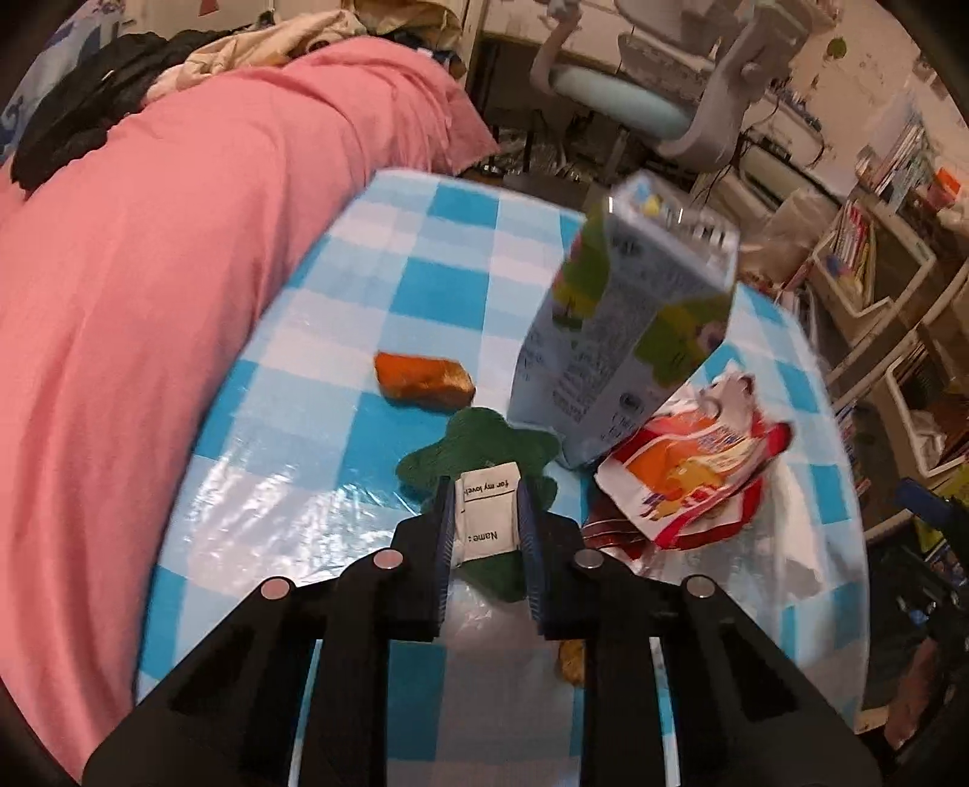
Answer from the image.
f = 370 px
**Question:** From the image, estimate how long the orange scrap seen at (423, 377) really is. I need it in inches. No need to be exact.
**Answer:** 2 inches

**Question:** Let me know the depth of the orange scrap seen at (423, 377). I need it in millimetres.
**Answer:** 163 millimetres

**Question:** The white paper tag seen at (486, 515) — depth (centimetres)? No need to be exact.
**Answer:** 12 centimetres

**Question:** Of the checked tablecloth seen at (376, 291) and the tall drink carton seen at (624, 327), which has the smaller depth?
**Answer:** the tall drink carton

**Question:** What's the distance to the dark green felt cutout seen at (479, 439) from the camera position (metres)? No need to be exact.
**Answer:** 0.13 metres

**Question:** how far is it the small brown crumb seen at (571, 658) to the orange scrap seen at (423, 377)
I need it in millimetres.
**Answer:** 135 millimetres

